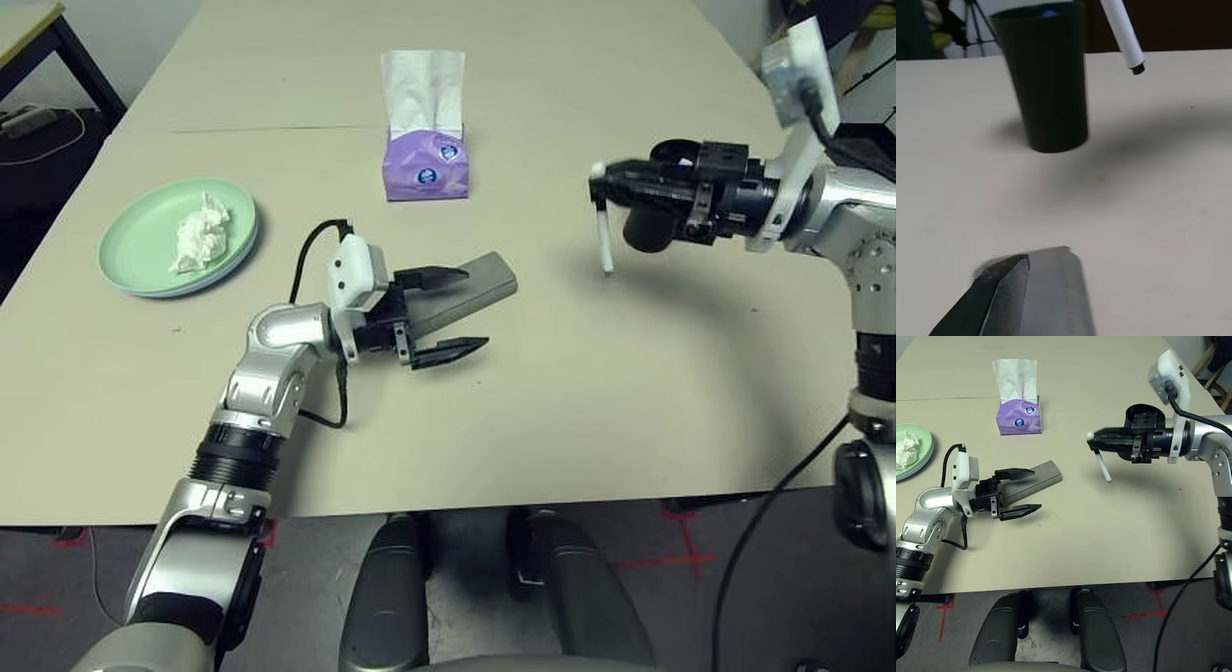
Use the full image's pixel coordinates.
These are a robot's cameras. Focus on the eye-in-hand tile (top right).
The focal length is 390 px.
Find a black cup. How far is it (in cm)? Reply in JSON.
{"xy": [1047, 79], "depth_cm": 31.3}
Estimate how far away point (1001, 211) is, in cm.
29.0
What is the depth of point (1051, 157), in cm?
35.2
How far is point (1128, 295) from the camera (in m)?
0.209
